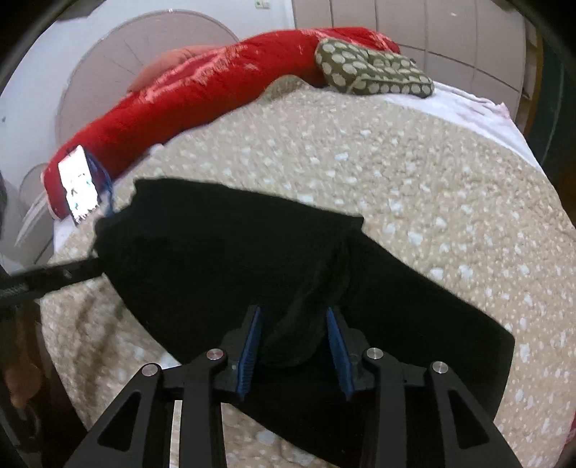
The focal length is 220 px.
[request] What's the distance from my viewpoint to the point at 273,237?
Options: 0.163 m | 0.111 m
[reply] 0.163 m
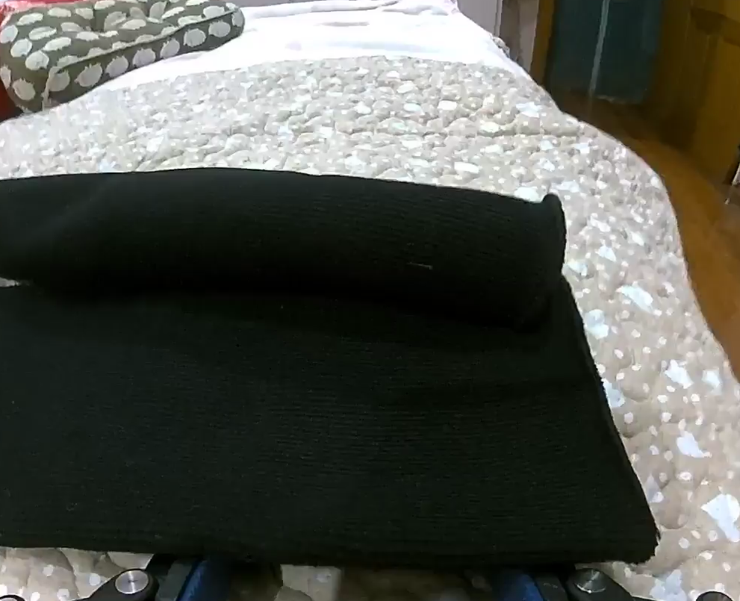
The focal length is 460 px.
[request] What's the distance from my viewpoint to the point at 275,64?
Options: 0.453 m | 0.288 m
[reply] 0.453 m
